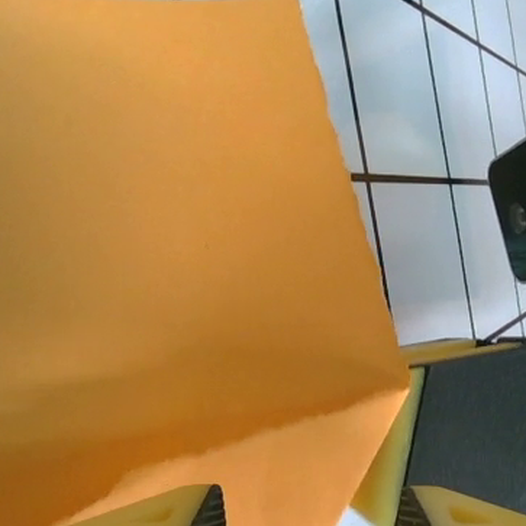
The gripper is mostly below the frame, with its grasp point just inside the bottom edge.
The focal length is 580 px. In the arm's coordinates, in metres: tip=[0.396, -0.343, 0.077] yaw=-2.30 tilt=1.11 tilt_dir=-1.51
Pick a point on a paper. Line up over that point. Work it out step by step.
Paper: at (112, 286)
Spot straight below the gripper: (81, 489)
Gap right in the image ≈ 0.003 m
Gap up in the image ≈ 0.048 m
Image right, in the arm's axes = (cos(yaw), sin(yaw)) = (cos(-2.30), sin(-2.30)) = (-0.666, -0.746)
Image up, in the arm's axes = (-sin(yaw), cos(yaw)) = (0.746, -0.666)
Move = gap right × image right + gap up × image up = 0.003 × (-0.666, -0.746) + 0.048 × (0.746, -0.666) = (0.034, -0.034) m
New position = tip + move = (0.396, -0.343) + (0.034, -0.034) = (0.430, -0.377) m
Length of the move = √(0.034² + (-0.034)²) = 0.048 m
Lined up before the move (within 0.02 m)? 0.048 ≥ 0.02, so no
